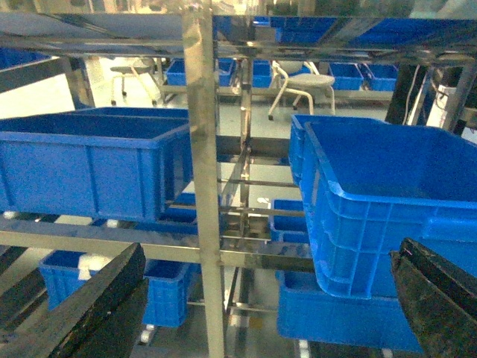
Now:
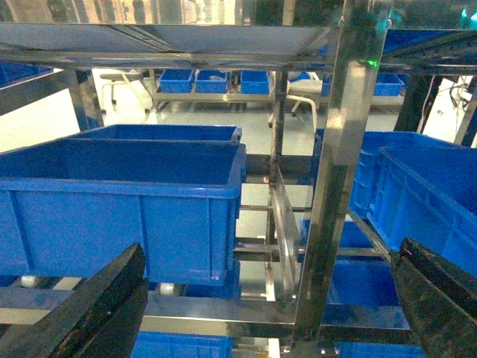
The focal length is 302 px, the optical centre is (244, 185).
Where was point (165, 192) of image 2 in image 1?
[104, 143]
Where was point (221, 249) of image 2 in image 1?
[151, 190]
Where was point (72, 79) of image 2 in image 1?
[67, 66]
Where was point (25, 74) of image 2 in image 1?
[25, 59]
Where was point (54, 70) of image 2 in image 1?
[51, 57]
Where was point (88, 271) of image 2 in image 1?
[52, 208]
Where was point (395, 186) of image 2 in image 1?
[308, 151]
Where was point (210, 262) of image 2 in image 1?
[142, 201]
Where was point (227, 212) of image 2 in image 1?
[153, 161]
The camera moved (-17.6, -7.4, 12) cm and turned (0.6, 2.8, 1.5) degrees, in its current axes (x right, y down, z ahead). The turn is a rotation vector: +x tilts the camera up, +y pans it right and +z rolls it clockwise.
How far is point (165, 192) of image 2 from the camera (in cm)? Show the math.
In image 1: (104, 143)
Lens distortion: small
With the camera's turn undone = (104, 143) rotated by (-0.6, -2.8, -1.5) degrees = (85, 149)
Parallax in x = 85 - 165 = -80 px
Pixels from centre = 85 - 244 = -159 px
Depth = (focal length * move right - pixels from centre * move ahead) / parallax = (302 * (-17.6) - (-159) * 12) / (-80) = (-5315.2 - (-1908)) / (-80) = -3407.2 / (-80) = 42.6 cm
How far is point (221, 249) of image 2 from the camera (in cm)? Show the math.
In image 1: (151, 190)
Lens distortion: small
With the camera's turn undone = (151, 190) rotated by (-0.6, -2.8, -1.5) degrees = (135, 196)
Parallax in x = 135 - 221 = -86 px
Pixels from centre = 135 - 244 = -109 px
Depth = (focal length * move right - pixels from centre * move ahead) / parallax = (302 * (-17.6) - (-109) * 12) / (-86) = (-5315.2 - (-1308)) / (-86) = -4007.2 / (-86) = 46.6 cm
